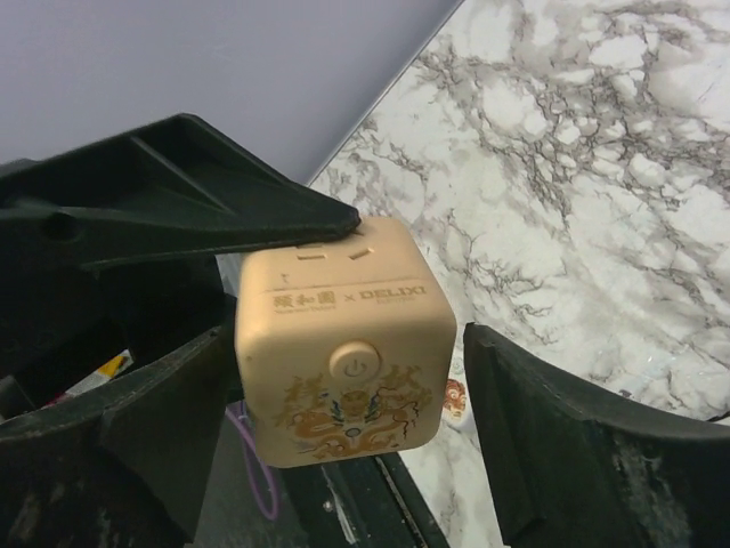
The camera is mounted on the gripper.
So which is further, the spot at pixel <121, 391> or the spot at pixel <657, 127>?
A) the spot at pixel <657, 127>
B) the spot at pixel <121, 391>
A
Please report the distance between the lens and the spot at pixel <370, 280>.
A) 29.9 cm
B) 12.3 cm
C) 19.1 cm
B
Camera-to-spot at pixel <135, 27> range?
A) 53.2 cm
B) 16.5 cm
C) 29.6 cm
A
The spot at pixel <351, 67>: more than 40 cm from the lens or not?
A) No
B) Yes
B
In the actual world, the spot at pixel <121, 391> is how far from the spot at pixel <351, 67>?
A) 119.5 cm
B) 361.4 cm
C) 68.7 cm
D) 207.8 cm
C
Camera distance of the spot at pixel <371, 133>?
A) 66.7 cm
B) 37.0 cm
A
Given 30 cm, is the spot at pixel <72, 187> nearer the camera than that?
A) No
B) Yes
B
